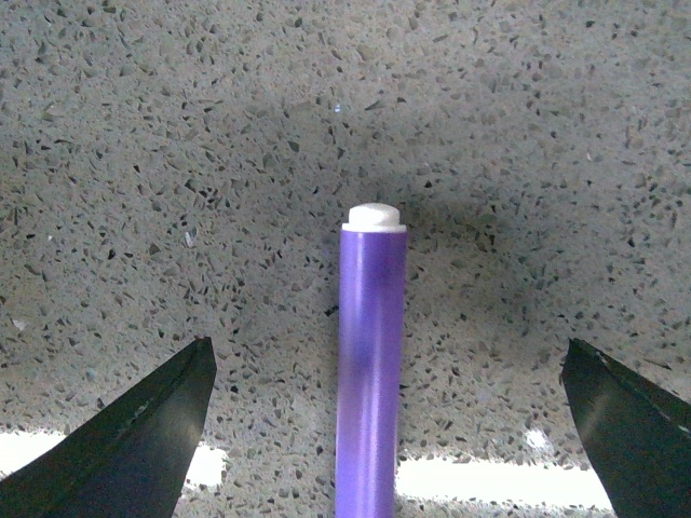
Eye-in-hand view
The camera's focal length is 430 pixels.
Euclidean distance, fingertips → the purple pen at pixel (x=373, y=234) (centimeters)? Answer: Close to 2.9 cm.
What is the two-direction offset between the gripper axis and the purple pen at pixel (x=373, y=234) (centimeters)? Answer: Move the gripper 0.3 cm left and 2.6 cm up.
